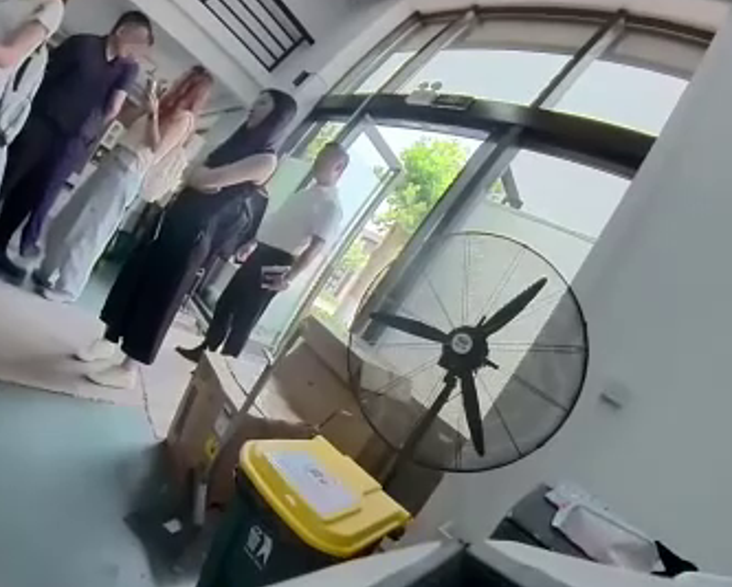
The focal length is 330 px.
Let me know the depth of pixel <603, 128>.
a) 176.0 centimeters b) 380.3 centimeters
a) 176.0 centimeters
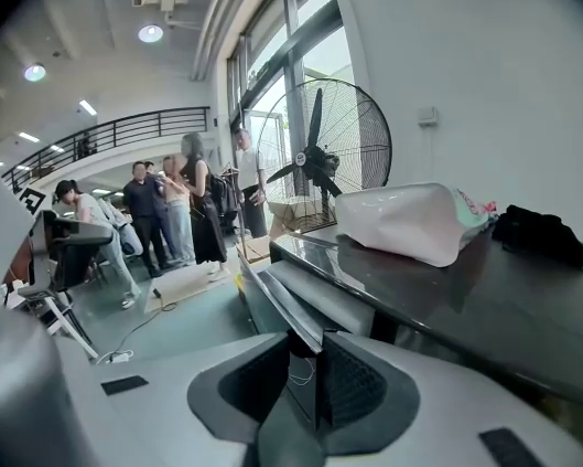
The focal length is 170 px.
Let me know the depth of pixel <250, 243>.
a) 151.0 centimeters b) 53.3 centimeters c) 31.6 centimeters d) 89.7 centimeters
a) 151.0 centimeters
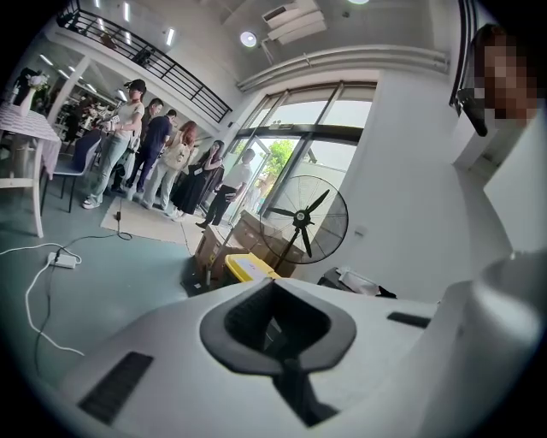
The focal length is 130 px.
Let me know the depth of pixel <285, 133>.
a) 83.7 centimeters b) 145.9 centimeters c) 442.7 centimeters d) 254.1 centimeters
d) 254.1 centimeters
